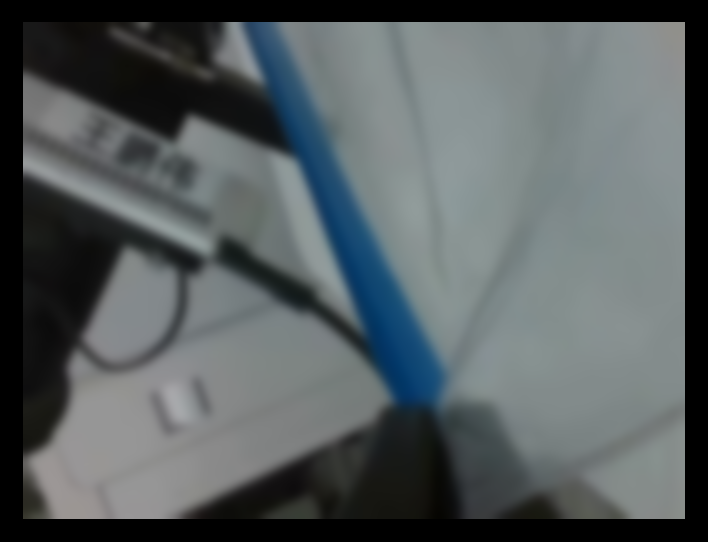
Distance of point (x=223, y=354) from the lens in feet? approximately 4.2 feet
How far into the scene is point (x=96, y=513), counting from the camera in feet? approximately 4.4 feet
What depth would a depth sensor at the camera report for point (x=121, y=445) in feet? approximately 4.3 feet
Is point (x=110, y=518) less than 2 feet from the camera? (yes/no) no
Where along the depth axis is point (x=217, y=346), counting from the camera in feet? approximately 4.1 feet
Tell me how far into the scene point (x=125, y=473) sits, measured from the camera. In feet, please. approximately 4.3 feet
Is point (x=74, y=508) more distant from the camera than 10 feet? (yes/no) no
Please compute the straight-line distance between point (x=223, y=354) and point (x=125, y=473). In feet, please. approximately 0.7 feet
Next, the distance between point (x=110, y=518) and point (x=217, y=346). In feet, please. approximately 1.0 feet
